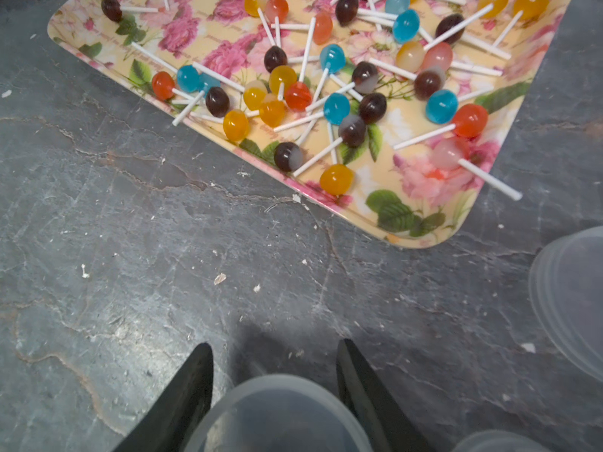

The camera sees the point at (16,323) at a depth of 115 mm.
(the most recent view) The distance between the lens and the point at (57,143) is 150 mm.
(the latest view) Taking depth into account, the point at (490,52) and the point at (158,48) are 214 mm apart.
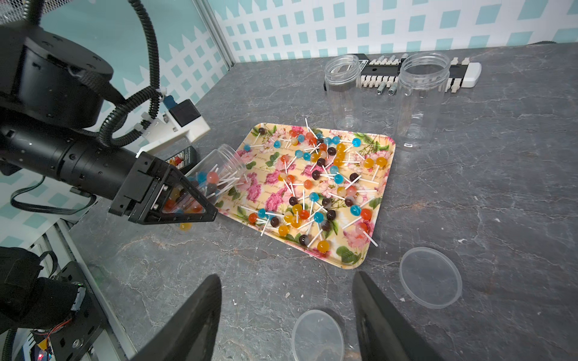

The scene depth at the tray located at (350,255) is 259 mm.
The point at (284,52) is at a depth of 702 mm.
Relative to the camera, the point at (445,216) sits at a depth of 253 mm.
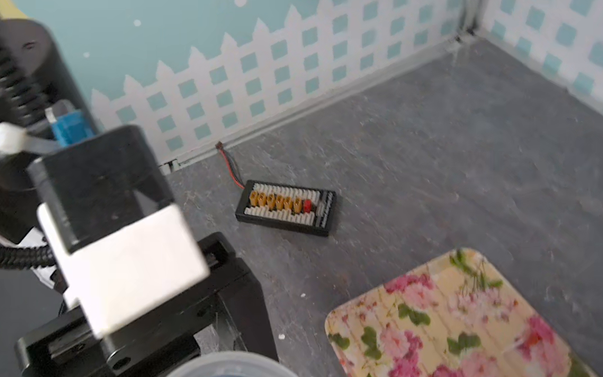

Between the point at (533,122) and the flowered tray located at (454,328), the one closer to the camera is the flowered tray located at (454,328).
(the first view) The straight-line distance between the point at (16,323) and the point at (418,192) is 213 mm.
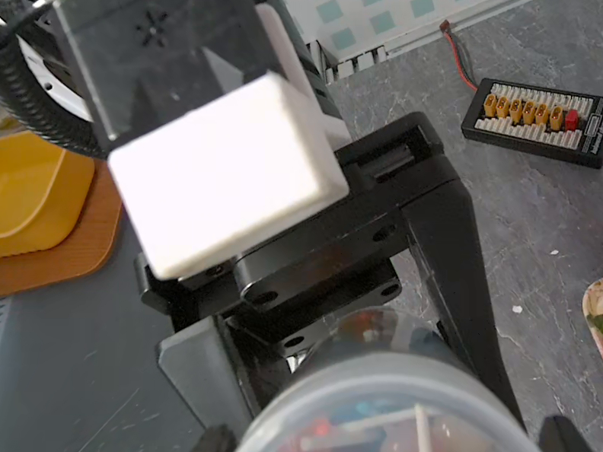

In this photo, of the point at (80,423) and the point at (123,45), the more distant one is the point at (80,423).
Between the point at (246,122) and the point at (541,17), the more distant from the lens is the point at (541,17).
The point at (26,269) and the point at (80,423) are 239 mm apart.
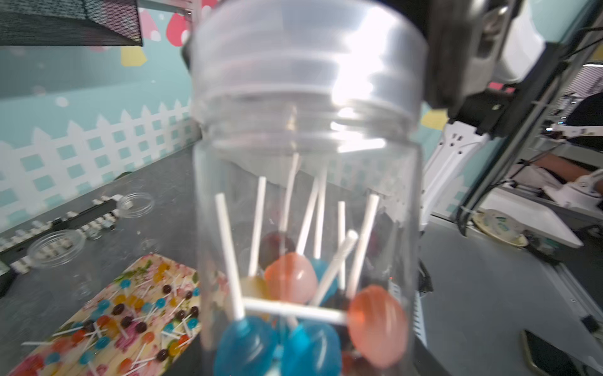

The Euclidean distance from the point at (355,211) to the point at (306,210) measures 15 mm.
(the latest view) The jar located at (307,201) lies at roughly 61 mm from the camera.
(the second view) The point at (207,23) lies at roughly 748 mm from the camera.
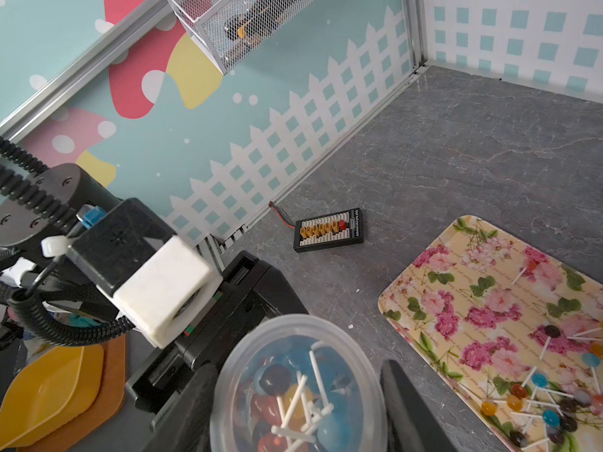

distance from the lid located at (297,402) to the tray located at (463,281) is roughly 424 mm
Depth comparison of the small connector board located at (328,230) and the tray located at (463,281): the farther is the small connector board.
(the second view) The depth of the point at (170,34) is 670 mm.
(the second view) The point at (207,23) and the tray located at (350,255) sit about 871 mm from each other.
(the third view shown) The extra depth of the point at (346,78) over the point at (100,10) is 308 mm.
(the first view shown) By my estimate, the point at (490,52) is 157 mm from the camera.
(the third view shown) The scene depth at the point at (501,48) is 786 mm.
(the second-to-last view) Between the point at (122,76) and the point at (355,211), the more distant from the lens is the point at (122,76).
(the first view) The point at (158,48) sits 169 mm from the camera.
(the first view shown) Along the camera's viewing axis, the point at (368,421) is 77 mm out.
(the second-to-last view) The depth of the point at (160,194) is 538 mm.
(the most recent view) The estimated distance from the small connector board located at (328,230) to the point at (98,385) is 606 mm.
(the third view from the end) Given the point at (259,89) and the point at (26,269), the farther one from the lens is the point at (26,269).
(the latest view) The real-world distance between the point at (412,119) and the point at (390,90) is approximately 206 mm.
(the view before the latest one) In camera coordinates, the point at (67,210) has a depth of 470 mm.
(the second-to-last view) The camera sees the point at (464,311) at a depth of 345 mm.
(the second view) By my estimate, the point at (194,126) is 264 mm from the camera.
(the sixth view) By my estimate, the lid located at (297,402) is 88 mm from the camera.
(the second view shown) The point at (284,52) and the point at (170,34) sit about 379 mm from each other.
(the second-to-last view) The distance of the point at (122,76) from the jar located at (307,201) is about 645 mm.
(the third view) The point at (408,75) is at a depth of 765 mm.
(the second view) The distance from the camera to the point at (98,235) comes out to 454 mm.
